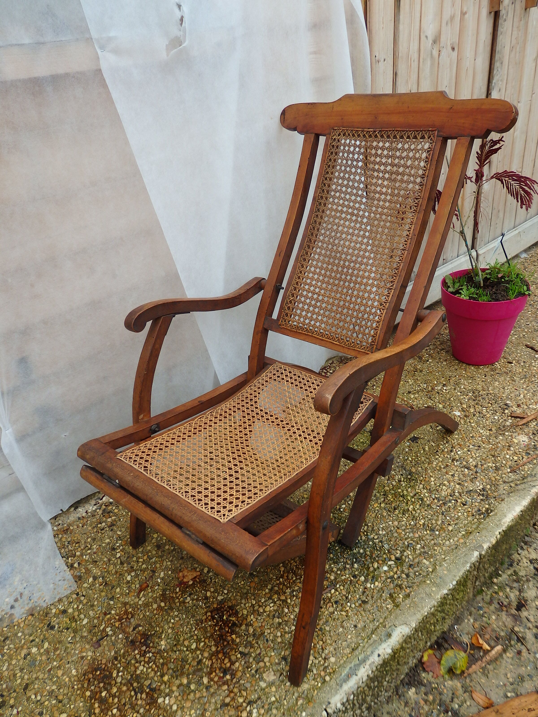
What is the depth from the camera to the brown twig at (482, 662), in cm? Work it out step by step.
Edges: (464, 677), (502, 646)
True span across the line of sight ≈ 10.9 cm
Span in pixels = sqrt((502 - 464)^2 + (677 - 646)^2) = 49 px
Focal length ≈ 520 px
Depth = focal length * true span / span in pixels = 520 * 10.9 / 49 = 115.7 cm
